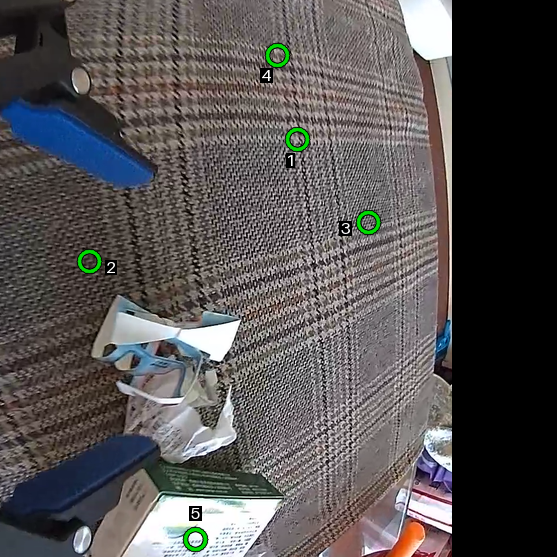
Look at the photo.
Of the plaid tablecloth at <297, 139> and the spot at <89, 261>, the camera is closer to the spot at <89, 261>.
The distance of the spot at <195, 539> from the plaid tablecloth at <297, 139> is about 0.221 m.
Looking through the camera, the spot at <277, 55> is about 0.180 m away.
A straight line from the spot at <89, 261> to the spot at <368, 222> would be 0.187 m long.
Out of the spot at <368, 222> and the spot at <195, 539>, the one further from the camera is the spot at <368, 222>.
